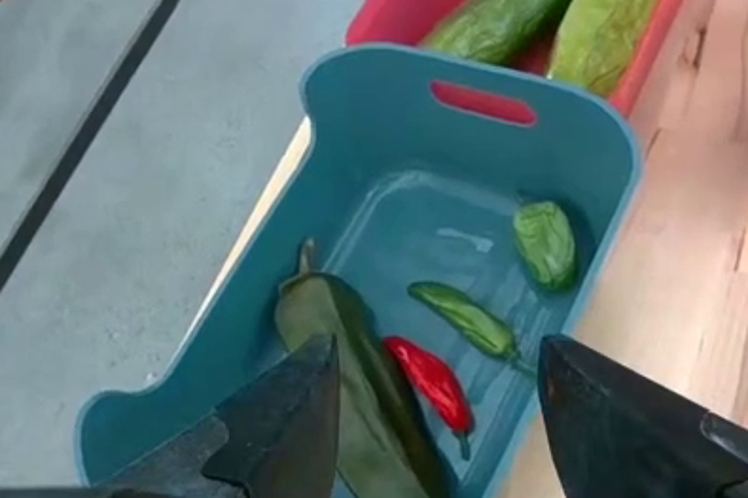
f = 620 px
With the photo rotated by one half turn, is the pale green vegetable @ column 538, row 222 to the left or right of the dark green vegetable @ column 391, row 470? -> left
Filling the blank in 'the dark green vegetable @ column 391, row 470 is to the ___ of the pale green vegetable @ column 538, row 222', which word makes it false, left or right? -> right
